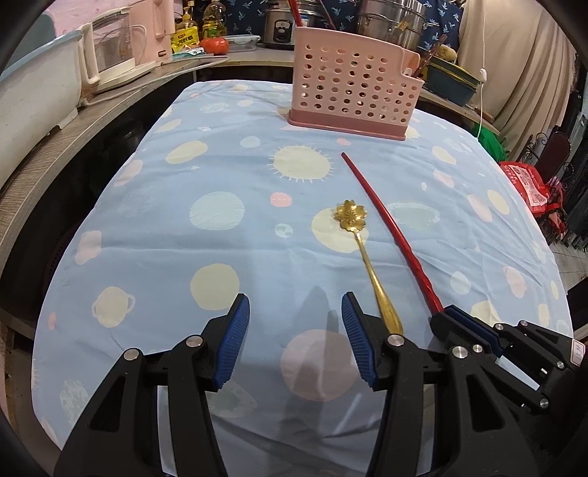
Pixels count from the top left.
The distance from the camera to the surface at x=182, y=290 is 14.1 cm.
In camera coordinates, the surface at x=444, y=124 has a depth of 41.6 cm.
As the crow flies, the surface at x=301, y=116 to the surface at x=406, y=142 is 16.8 cm.
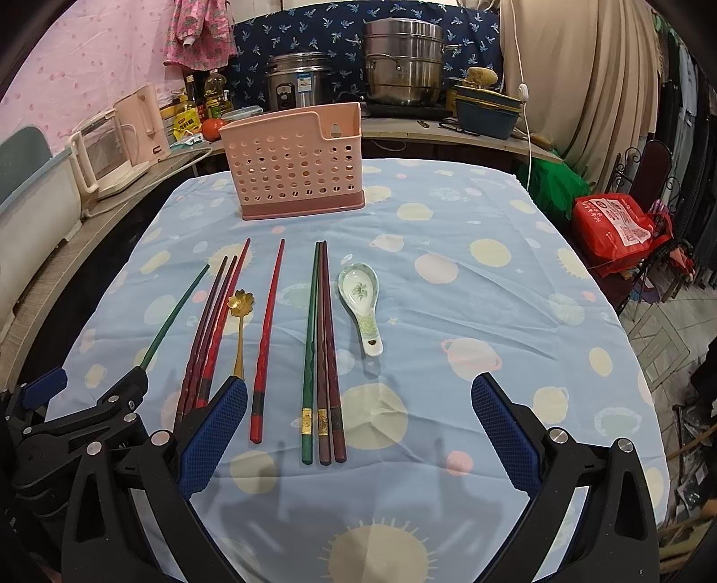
The distance from the camera to the surface at x=268, y=395 is 19.8 cm.
In camera coordinates, the surface at x=544, y=445 has a depth of 6.2 cm.
As the crow flies, the surface at x=267, y=504 to the surface at x=209, y=98 is 124.3 cm.
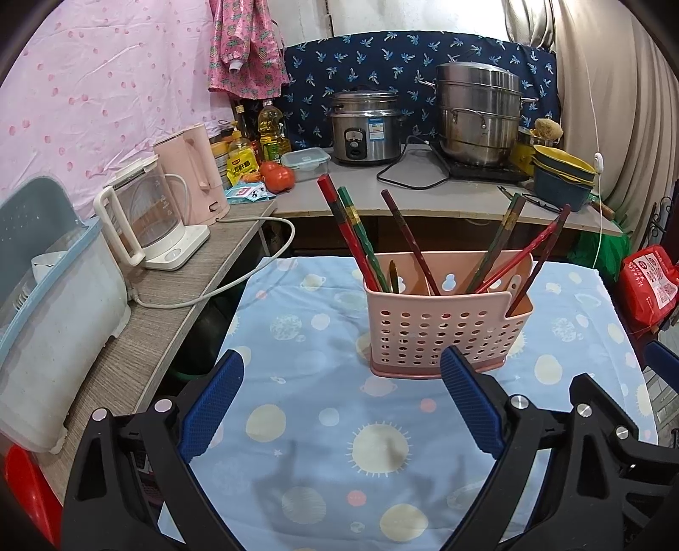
The distance from the camera to the surface at x=252, y=180 is 75.1 cm.
In camera coordinates, the surface at x=372, y=459 has a depth of 23.1 cm.
As the crow flies, the surface at x=262, y=276 to the surface at x=194, y=204 is 25.9 cm.
